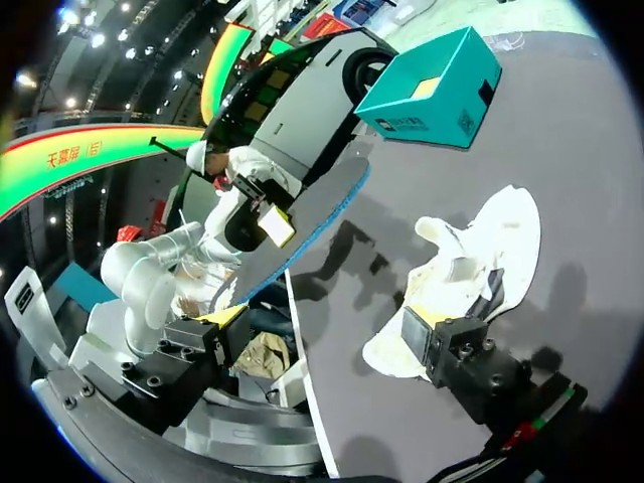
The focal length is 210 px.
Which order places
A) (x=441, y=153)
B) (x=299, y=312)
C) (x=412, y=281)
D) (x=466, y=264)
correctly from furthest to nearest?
(x=299, y=312)
(x=441, y=153)
(x=412, y=281)
(x=466, y=264)

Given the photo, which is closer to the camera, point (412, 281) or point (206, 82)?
point (412, 281)

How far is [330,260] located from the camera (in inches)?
24.09

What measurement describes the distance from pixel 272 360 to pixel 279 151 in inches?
86.12

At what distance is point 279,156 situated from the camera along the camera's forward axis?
2.37m

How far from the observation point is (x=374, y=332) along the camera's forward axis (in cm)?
35.5

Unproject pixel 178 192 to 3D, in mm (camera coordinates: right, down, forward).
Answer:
(-1988, -522, 2336)

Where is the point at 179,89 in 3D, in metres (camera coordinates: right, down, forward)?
(-4.191, -4.063, 3.955)

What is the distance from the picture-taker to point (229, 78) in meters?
4.16

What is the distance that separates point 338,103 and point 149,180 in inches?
232.25

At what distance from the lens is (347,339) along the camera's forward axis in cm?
40.3

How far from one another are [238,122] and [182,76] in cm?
457.4

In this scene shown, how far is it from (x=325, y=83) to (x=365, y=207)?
90.80 inches

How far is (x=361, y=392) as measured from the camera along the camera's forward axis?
300mm

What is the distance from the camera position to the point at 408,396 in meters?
0.23

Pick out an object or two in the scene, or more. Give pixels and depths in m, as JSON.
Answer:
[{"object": "insole", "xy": [313, 222], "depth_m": 0.181}, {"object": "shoe", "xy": [483, 257], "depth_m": 0.162}]

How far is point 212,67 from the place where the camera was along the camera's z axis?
3948 millimetres

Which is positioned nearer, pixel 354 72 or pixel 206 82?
pixel 354 72
